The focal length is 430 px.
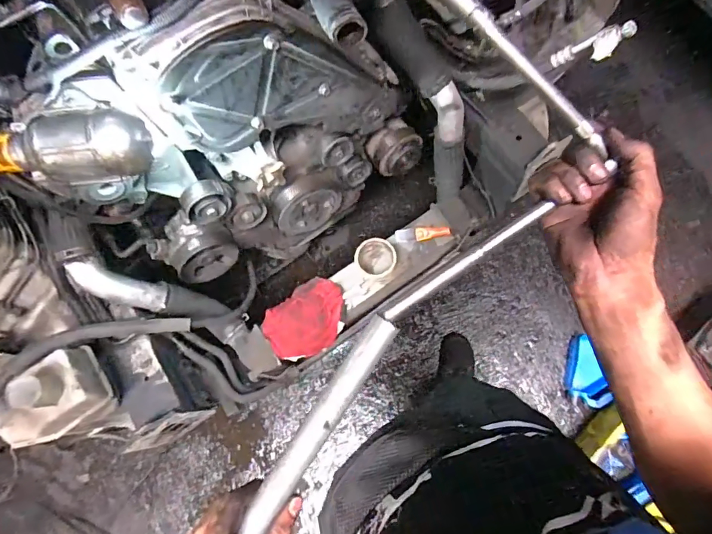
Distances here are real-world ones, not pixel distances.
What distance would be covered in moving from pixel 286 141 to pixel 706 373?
4.417 ft

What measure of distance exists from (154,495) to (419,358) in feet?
3.03

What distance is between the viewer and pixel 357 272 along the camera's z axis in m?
0.98

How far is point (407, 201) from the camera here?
1560mm

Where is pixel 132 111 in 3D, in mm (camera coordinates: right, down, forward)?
(-312, -220, 645)

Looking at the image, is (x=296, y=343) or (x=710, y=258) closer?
(x=296, y=343)

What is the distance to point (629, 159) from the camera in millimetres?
306

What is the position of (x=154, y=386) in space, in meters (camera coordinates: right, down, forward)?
(-0.385, 0.233, 0.878)

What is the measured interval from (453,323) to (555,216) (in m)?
1.12

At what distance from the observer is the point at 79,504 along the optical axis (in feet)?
4.71

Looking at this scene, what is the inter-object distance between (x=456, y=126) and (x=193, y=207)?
53.9 cm

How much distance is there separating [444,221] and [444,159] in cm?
14.2

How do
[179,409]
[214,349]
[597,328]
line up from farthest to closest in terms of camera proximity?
[214,349], [179,409], [597,328]

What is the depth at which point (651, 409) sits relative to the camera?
0.32 meters

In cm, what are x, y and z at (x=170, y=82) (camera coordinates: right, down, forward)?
(-22.2, -22.4, 54.9)

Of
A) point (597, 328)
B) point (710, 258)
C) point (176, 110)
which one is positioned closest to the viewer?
point (597, 328)

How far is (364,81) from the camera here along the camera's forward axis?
2.358ft

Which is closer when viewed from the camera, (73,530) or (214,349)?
(214,349)

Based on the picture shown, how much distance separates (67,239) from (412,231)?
67.5 centimetres

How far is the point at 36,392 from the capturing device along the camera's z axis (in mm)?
724

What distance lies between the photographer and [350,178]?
95.6 cm

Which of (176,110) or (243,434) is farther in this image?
(243,434)

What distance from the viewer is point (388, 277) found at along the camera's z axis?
0.96m
